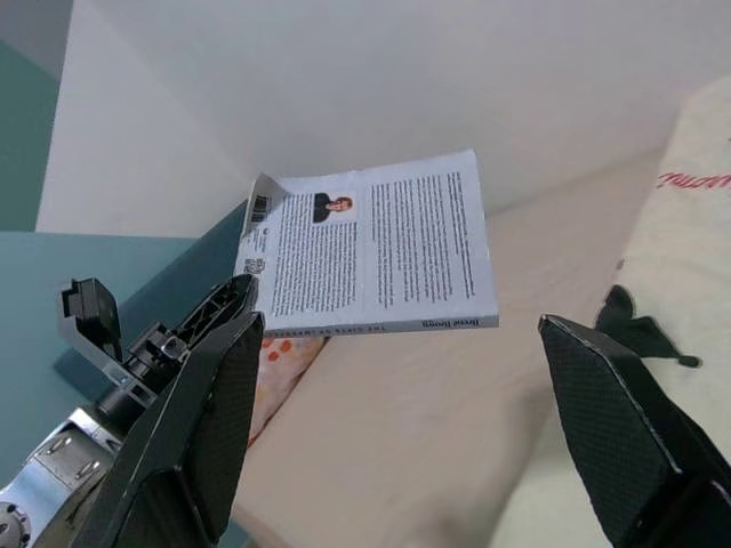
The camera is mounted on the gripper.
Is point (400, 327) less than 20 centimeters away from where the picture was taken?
No.
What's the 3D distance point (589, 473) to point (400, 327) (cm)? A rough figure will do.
23 centimeters.
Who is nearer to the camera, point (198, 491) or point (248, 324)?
Point (198, 491).
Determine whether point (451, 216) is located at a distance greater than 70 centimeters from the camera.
No.
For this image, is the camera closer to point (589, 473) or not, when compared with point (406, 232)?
Yes.
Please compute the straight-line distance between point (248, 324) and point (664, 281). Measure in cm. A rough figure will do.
56 centimeters.
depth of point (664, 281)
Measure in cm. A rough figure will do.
53 centimeters.
